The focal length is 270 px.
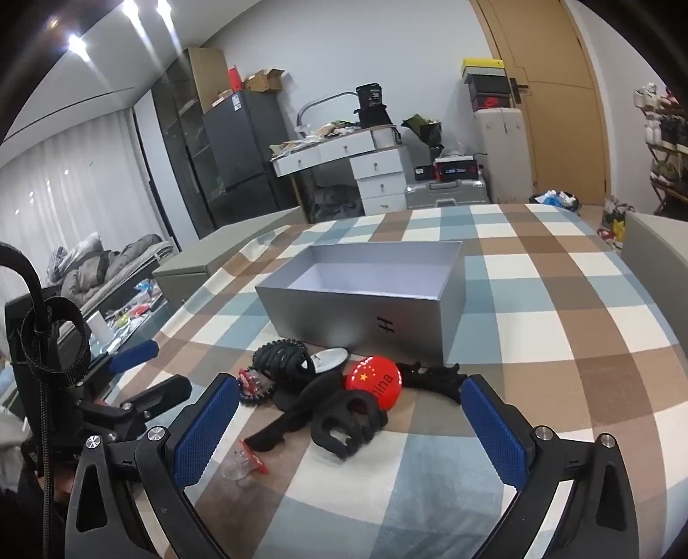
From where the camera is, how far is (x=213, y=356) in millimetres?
279

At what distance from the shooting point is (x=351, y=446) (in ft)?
0.44

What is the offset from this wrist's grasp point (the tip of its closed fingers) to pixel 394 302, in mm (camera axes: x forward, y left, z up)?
(51, -29, 34)

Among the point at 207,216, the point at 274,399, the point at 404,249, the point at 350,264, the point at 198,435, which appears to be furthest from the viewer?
the point at 207,216

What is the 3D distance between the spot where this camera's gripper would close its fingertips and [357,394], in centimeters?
3.5

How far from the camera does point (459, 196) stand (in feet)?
4.15

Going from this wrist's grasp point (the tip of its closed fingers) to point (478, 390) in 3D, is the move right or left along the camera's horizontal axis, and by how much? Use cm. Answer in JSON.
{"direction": "right", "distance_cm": 4.9}

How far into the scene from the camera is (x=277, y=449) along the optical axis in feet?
0.53

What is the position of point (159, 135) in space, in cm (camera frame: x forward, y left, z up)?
(187.9, 208.2, 177.4)

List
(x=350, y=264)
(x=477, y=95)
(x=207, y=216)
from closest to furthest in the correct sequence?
(x=350, y=264) < (x=477, y=95) < (x=207, y=216)

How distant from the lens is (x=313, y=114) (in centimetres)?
180.4

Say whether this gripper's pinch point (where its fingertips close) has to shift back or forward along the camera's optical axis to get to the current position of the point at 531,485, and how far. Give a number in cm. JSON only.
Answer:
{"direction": "back", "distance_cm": 8.5}

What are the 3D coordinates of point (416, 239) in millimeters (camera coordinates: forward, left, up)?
(417, -105, 98)

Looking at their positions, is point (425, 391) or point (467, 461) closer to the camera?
point (467, 461)

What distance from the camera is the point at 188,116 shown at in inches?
68.34

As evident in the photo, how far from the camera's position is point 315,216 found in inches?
81.71

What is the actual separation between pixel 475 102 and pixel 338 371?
1835 mm

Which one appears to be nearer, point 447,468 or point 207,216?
point 447,468

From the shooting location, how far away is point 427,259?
0.25 meters

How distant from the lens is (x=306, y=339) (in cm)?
24.8

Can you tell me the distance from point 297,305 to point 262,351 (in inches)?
2.04

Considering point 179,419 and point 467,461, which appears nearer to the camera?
point 179,419

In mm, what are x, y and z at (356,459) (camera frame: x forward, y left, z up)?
(144, -3, -100)

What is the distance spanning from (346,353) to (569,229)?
407mm

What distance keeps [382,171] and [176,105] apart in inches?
88.55

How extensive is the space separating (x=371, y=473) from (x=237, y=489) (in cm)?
9.4

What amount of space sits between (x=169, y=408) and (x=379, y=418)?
5.12 inches
